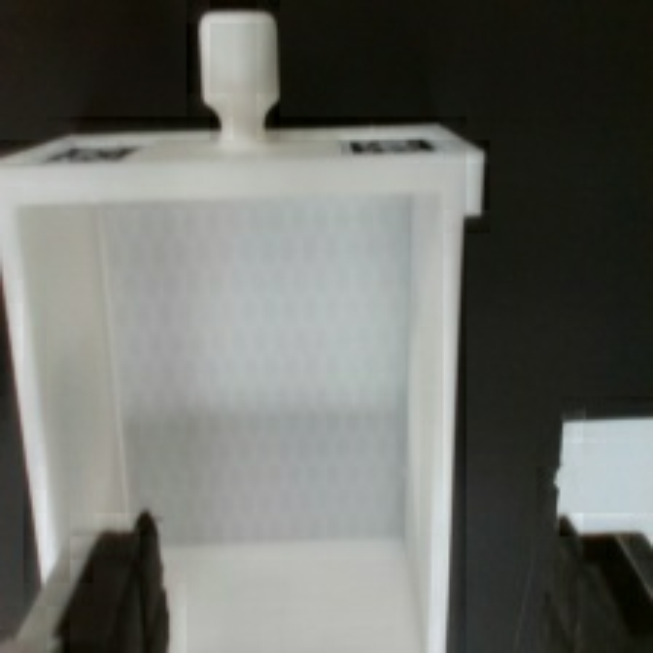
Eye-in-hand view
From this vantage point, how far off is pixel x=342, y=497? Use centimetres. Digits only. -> 16.0
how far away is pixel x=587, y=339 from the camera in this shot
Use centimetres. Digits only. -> 15.5
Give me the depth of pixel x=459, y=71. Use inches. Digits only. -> 5.5
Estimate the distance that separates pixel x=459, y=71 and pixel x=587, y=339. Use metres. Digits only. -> 0.067
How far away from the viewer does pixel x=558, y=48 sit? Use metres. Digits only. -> 0.139
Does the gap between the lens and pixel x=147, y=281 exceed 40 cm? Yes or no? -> No.
